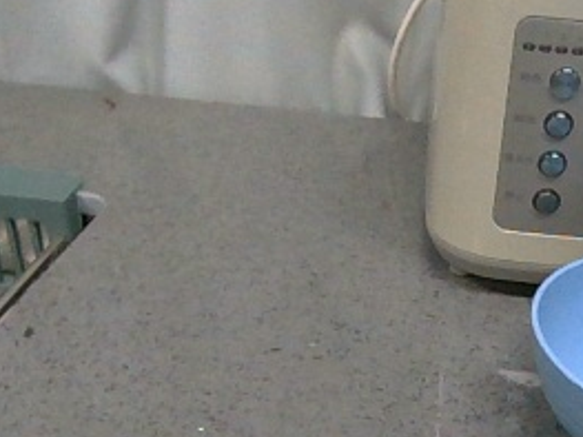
Now find how far the spot at pixel (x=36, y=371) is from the spot at pixel (x=275, y=202). In millimeters, please. Just the number.
217
the depth at the spot at pixel (x=275, y=202), in millimeters? Just the number.
603
What distance is the spot at pixel (x=311, y=180) from the camera at, in millimeters? Just the number.
633
Estimate how far from the lens the spot at pixel (x=408, y=220) is. In millimeters, please. Just the number.
576
What is the direct line distance between the spot at pixel (x=515, y=229) and the spot at pixel (x=466, y=27), in millimeters? Just the number.
106
What depth does the camera see the spot at pixel (x=466, y=27) at, in millimeters? Just the number.
434
how far away is the spot at pixel (x=160, y=393) from the camera in this shot
In millimeters, please. Just the number.
417
